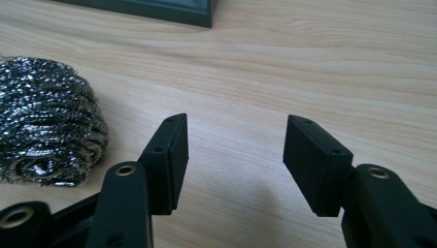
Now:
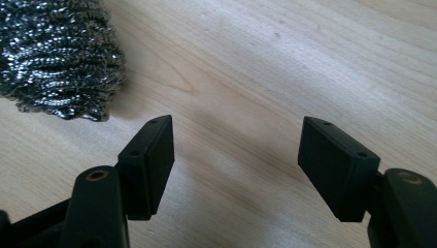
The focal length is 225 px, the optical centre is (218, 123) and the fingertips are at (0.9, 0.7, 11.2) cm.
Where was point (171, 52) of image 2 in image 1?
[148, 128]
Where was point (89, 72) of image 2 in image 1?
[75, 128]
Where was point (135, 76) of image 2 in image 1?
[114, 152]
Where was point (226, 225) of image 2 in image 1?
out of view
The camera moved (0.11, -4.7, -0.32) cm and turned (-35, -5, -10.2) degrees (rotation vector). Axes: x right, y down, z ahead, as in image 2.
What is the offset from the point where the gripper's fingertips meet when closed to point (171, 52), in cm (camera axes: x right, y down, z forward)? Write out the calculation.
Same point in image 1: (148, 128)
Lens distortion: small
Corrected for the turn = (148, 128) rotated by (35, 5, 10.2) degrees = (171, -39)
Disparity in y = -39 − 52 = -91 px
Pixels from centre = -39 − 123 = -162 px
Depth = (focal length × move down − pixels from centre × move ahead) / disparity = (225 × (-4.7) − (-162) × (-0.32)) / (-91) = (-1057.5 − 51.84) / (-91) = -1109.34 / (-91) = 12.2 cm
Right of the camera = (x − centre x) × depth / focal length = (171 − 218) × 12.2 / 225 = -2.5 cm
Down from the camera = (y − centre y) × depth / focal length = (52 − 123) × 12.2 / 225 = -3.8 cm
Offset = (right, down, depth) − fingertips = (-2.5, -3.8, 12.2) − (0.9, 0.7, 11.2) = (-3.4, -4.5, 1.0) cm
Would the fingertips close on that exact spot? no
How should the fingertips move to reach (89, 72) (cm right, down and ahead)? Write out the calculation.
Same point in image 1: (75, 128)
Lens distortion: small
Corrected for the turn = (75, 128) rotated by (35, 5, 10.2) degrees = (87, -54)
Disparity in y = -54 − 72 = -126 px
Pixels from centre = -54 − 123 = -177 px
Depth = (focal length × move down − pixels from centre × move ahead) / disparity = (225 × (-4.7) − (-177) × (-0.32)) / (-126) = (-1057.5 − 56.64) / (-126) = -1114.14 / (-126) = 8.8 cm
Right of the camera = (x − centre x) × depth / focal length = (89 − 218) × 8.8 / 225 = -5.0 cm
Down from the camera = (y − centre y) × depth / focal length = (72 − 123) × 8.8 / 225 = -2.0 cm
Offset = (right, down, depth) − fingertips = (-5.0, -2.0, 8.8) − (0.9, 0.7, 11.2) = (-5.9, -2.7, -2.4) cm
Would the fingertips close on that exact spot? no
